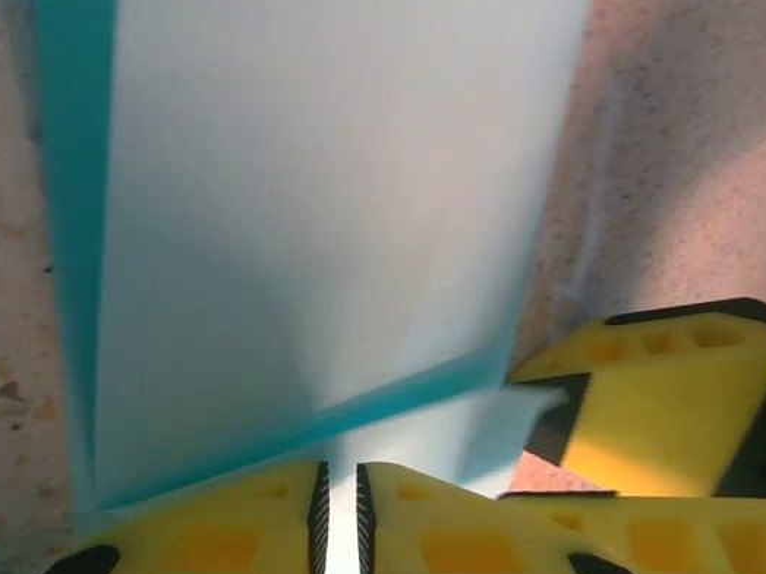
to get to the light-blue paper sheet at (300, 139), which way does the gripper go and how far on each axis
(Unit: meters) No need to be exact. 0.01 left, then 0.05 up, then 0.01 forward
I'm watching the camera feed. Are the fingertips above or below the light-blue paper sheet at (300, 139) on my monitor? below
